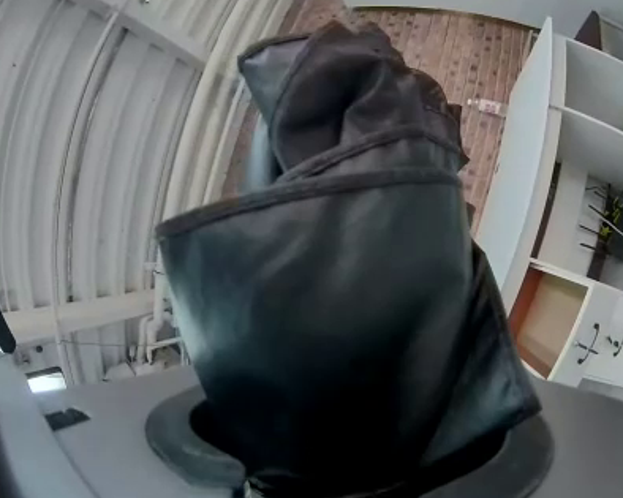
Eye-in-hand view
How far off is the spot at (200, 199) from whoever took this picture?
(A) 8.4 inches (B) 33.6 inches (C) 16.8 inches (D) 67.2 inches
D
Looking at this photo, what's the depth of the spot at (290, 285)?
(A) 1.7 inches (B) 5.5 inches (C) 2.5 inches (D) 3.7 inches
C
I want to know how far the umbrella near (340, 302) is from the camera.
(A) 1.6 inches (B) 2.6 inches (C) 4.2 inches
B
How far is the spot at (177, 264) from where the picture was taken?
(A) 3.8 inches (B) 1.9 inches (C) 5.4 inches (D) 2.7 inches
D
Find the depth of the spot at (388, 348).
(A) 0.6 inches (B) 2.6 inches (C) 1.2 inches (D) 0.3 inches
B
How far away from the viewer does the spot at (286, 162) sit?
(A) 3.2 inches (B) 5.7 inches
A
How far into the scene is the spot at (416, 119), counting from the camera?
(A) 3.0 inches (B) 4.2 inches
A
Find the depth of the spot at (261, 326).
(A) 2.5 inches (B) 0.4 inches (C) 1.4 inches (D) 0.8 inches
A
